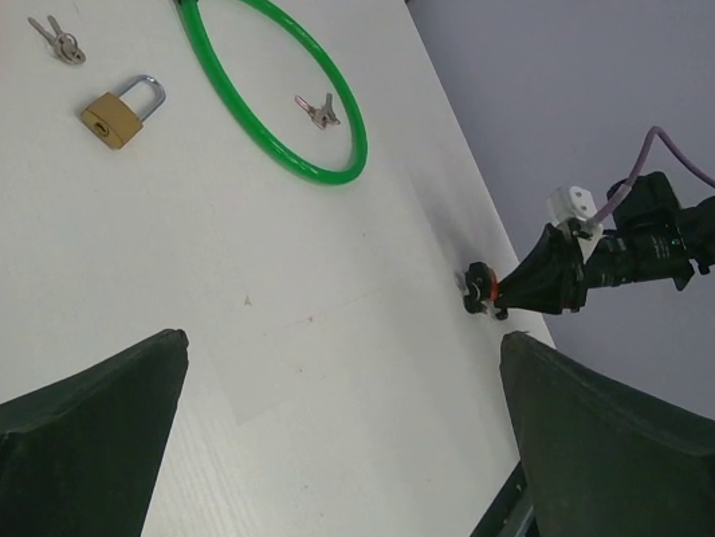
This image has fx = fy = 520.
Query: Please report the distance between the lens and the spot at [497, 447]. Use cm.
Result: ~56 cm.
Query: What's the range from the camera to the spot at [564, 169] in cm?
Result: ~80 cm.
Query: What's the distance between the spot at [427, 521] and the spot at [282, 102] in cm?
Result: ~39 cm.
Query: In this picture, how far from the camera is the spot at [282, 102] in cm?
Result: ~49 cm.
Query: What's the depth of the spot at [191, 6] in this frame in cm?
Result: ~42 cm.
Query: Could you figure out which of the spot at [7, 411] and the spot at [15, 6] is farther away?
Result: The spot at [15, 6].
